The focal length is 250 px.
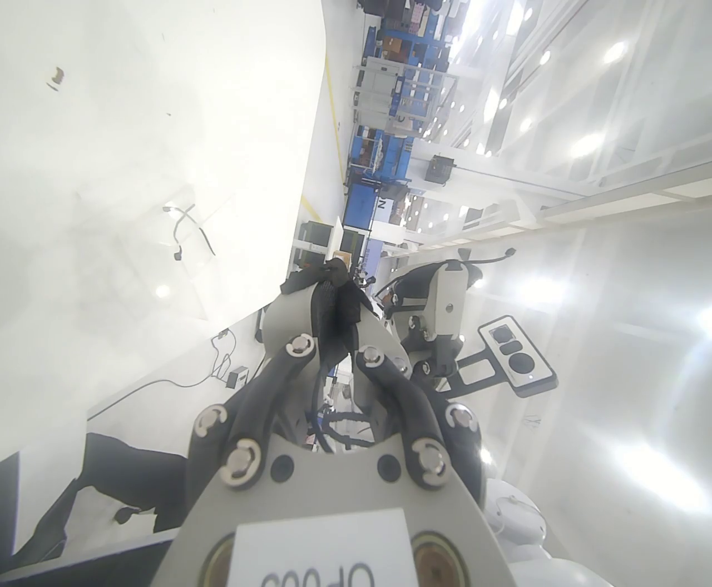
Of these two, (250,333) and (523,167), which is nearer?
(250,333)

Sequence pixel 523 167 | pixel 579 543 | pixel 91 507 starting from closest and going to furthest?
1. pixel 91 507
2. pixel 579 543
3. pixel 523 167

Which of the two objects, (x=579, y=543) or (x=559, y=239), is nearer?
(x=579, y=543)

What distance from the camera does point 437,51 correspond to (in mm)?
4293

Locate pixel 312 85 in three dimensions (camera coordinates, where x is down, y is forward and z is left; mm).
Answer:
(-421, 507, 61)

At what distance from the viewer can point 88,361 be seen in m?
0.18

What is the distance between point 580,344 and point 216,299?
5.14m

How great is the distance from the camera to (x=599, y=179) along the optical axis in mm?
3891

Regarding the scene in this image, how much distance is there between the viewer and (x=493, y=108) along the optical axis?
5007mm

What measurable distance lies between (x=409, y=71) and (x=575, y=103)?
9.347 ft

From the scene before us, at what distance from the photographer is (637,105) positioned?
351.9 centimetres

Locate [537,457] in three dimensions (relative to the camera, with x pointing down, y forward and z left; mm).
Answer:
(2598, 3896, -3059)

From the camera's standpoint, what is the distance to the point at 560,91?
4.31 metres

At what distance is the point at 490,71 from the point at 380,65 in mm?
2388

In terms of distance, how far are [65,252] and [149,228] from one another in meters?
0.06

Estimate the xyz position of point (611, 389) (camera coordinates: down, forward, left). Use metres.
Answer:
(1.301, 3.306, -3.590)

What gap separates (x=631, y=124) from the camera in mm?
3580

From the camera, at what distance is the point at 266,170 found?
392 millimetres

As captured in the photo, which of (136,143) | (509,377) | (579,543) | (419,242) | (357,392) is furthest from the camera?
(419,242)

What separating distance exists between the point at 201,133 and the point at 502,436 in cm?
562.1

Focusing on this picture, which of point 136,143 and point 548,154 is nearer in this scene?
point 136,143

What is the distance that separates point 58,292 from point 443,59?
6194 mm

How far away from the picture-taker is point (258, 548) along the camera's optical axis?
0.05 metres
